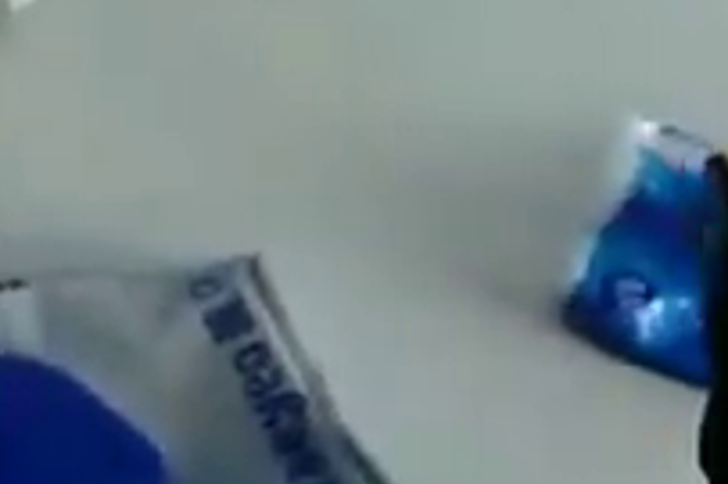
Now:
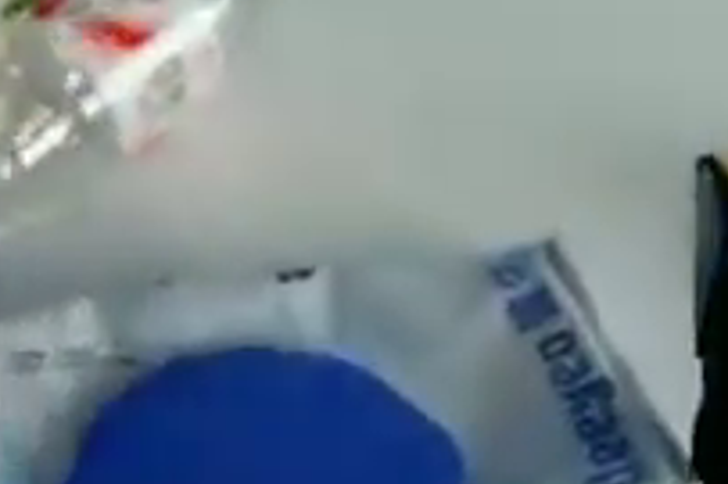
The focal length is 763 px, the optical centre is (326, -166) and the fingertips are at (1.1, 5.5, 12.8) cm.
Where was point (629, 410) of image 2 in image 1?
[320, 424]
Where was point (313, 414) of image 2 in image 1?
[29, 419]
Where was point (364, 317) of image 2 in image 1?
[71, 326]
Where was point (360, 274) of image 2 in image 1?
[68, 285]
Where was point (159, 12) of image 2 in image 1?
out of view
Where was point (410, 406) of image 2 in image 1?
[115, 415]
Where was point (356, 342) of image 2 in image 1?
[65, 350]
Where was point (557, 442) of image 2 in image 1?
[253, 454]
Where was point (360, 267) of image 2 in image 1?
[68, 278]
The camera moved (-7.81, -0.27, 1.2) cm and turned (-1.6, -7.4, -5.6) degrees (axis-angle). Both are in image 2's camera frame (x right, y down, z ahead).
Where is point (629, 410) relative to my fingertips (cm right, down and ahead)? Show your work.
Same point in image 1: (320, 424)
Lens distortion: too large to triangulate
Estimated depth ≈ 15.2 cm
Right of the camera ≈ 8.3 cm
Down from the camera ≈ 15.8 cm
From the fingertips = (right, down, depth) − fingertips = (8.3, 15.8, 15.2) − (1.1, 5.5, 12.8) = (7.2, 10.3, 2.4) cm
Would the fingertips close on that exact spot? no
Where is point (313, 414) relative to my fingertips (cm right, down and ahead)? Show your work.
Same point in image 1: (29, 419)
Lens distortion: too large to triangulate
Estimated depth ≈ 16.3 cm
Right of the camera ≈ -0.4 cm
Down from the camera ≈ 15.8 cm
From the fingertips = (right, down, depth) − fingertips = (-0.4, 15.8, 16.3) − (1.1, 5.5, 12.8) = (-1.5, 10.3, 3.5) cm
Would the fingertips close on that exact spot? no
